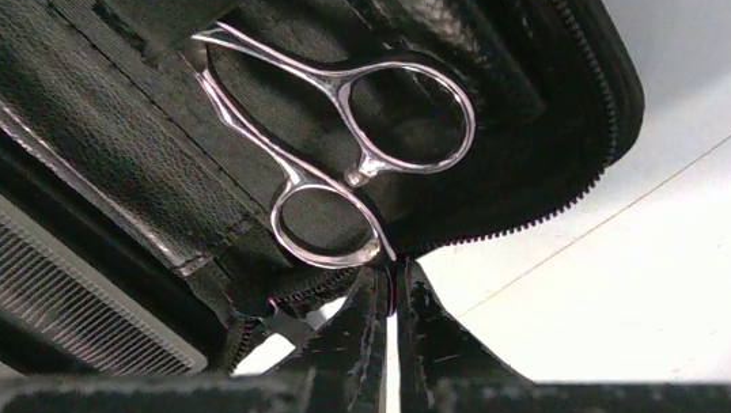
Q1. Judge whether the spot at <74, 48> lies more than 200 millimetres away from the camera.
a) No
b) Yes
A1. a

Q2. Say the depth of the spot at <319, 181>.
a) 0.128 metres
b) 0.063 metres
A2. a

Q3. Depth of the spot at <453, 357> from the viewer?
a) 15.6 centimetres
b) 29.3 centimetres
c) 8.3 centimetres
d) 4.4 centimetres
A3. c

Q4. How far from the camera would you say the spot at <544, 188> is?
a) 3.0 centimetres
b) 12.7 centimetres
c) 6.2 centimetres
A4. b

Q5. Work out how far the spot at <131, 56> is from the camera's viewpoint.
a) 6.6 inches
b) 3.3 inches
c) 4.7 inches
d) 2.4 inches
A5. c

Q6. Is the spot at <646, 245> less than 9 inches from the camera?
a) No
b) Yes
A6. b

